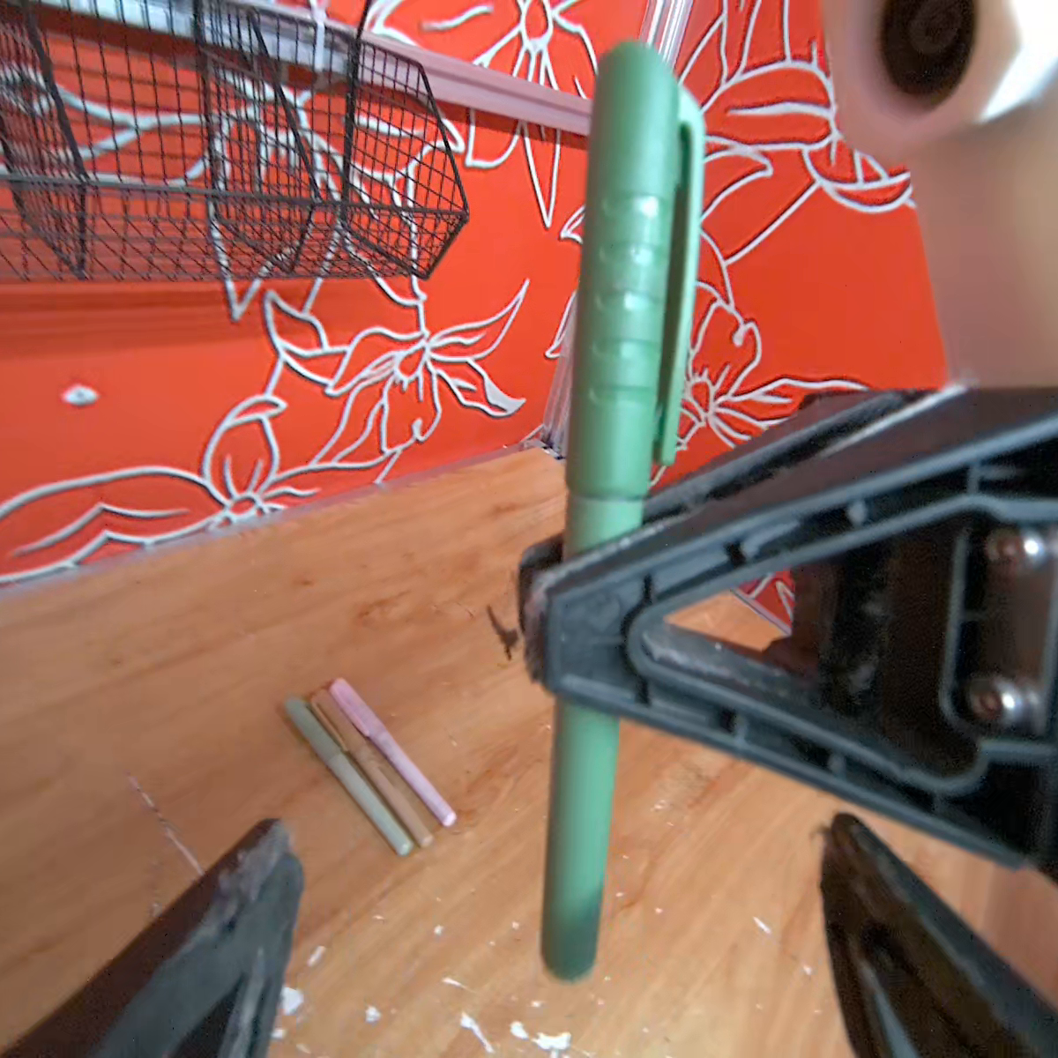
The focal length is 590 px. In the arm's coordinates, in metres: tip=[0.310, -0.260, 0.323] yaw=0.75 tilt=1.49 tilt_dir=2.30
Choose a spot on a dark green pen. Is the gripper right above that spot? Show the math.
Dark green pen: pixel (583, 805)
Where the gripper would land: (528, 898)
Error right in the picture: about 0.006 m
Error up in the picture: about 0.007 m
Picture right, in the arm's axes = (cos(yaw), sin(yaw)) = (cos(0.75), sin(0.75)) = (0.732, 0.682)
Picture up, in the arm's axes = (-sin(yaw), cos(yaw)) = (-0.682, 0.732)
Move = error right * picture right + error up * picture up = 0.006 * (0.732, 0.682) + 0.007 * (-0.682, 0.732) = (0.000, 0.009) m
New position = tip + move = (0.310, -0.260) + (0.000, 0.009) = (0.310, -0.251) m
Distance to move = sqrt(0.000^2 + 0.009^2) = 0.009 m
Lined up (within 0.02 m)? 0.009 < 0.02, so yes
